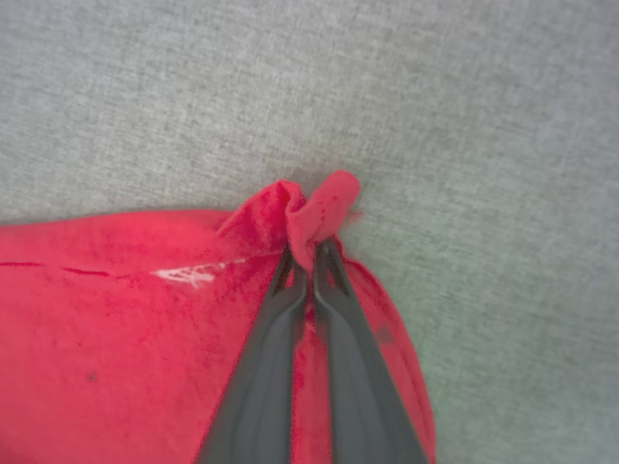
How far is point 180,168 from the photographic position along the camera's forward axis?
9.4 cm

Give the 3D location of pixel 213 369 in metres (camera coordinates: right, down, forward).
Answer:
(-0.032, 0.045, 0.102)

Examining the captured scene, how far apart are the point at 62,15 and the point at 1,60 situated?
25 millimetres

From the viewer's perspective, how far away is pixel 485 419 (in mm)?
106

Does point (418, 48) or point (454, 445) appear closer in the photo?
point (418, 48)

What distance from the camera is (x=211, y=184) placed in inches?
3.70

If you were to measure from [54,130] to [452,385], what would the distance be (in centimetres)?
15.1

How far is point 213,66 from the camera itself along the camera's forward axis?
89 millimetres

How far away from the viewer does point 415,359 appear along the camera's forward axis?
101mm

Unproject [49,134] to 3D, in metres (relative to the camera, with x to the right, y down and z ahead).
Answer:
(-0.081, -0.030, 0.093)

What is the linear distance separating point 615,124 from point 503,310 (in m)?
0.065

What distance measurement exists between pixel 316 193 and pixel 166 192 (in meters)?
0.046

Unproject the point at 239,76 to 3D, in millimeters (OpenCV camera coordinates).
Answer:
(-20, -45, 90)

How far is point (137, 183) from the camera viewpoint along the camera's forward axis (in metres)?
0.094

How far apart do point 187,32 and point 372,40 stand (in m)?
0.053

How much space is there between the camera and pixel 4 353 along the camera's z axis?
10.3cm

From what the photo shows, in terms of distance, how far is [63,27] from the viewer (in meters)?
0.089

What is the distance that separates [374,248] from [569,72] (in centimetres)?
7.6

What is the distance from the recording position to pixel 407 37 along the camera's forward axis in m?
0.088
